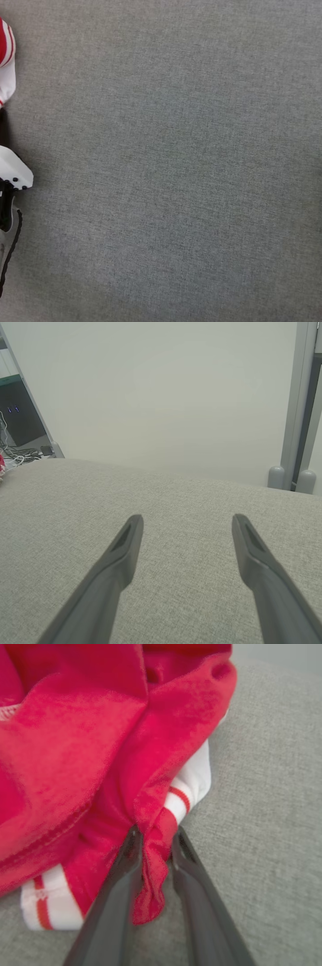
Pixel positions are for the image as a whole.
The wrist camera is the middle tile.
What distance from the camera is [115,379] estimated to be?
0.71 metres

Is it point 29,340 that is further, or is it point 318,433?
point 29,340

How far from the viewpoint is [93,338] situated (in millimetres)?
678

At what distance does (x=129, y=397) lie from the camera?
0.71 m

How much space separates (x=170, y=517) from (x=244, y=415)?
408 millimetres

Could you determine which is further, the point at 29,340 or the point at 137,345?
the point at 29,340

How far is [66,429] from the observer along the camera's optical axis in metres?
0.98

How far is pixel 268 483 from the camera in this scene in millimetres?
578

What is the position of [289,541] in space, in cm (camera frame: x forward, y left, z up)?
(18.6, -11.7, -5.3)

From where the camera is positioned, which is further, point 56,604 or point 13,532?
point 13,532

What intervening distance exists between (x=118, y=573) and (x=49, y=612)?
0.451 ft

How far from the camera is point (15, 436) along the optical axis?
6.101 feet

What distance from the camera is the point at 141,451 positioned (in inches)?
31.55

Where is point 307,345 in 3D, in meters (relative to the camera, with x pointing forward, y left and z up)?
(0.412, -0.282, 0.266)

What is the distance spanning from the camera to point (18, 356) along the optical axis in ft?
2.94

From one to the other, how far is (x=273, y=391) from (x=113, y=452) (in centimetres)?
60.1

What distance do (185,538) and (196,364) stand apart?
1.579ft
